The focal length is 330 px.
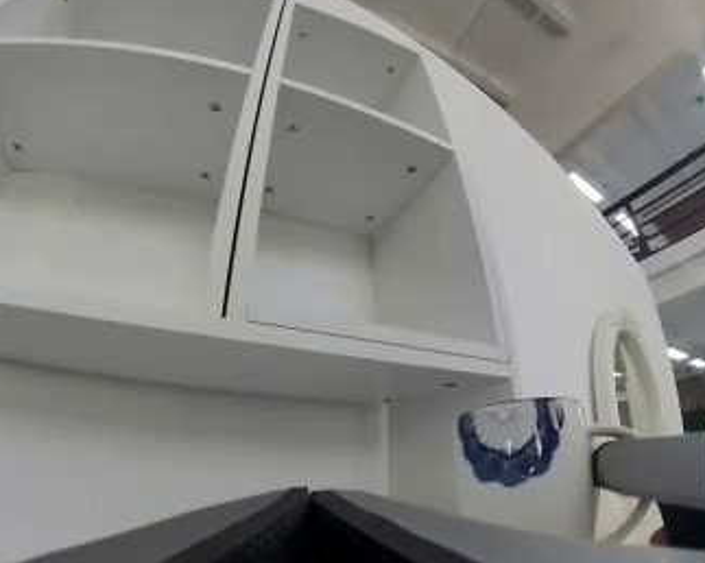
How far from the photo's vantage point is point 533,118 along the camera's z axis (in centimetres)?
523.6

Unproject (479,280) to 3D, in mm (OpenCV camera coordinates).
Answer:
(147, -3, 378)

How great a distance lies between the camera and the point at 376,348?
26.2 centimetres

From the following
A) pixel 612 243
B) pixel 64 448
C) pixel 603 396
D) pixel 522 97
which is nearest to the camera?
pixel 64 448

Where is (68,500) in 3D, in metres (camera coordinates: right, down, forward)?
(-0.343, 0.259, 0.256)

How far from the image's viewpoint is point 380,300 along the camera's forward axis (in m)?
0.577

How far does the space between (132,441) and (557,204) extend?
1.604 m

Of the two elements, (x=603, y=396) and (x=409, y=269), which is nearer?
(x=409, y=269)

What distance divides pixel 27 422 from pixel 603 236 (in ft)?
7.018

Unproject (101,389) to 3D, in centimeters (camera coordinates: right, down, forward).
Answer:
(-32.4, 13.3, 33.6)

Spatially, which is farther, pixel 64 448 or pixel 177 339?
pixel 64 448

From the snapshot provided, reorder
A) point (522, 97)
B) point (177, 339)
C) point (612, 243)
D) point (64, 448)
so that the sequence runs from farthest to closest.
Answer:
point (522, 97)
point (612, 243)
point (64, 448)
point (177, 339)

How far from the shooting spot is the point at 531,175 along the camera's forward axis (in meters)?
1.293

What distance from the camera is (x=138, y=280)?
42.1 cm

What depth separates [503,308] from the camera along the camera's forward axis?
36.1 centimetres

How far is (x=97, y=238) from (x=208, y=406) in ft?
1.019

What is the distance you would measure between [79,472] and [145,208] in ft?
1.335

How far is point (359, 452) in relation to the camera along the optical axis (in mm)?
459

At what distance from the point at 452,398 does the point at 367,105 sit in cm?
64.2

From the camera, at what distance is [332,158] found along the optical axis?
1.565 feet

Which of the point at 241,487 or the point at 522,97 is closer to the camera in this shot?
the point at 241,487

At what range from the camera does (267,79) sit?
361 millimetres

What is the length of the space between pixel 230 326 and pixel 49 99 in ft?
1.438
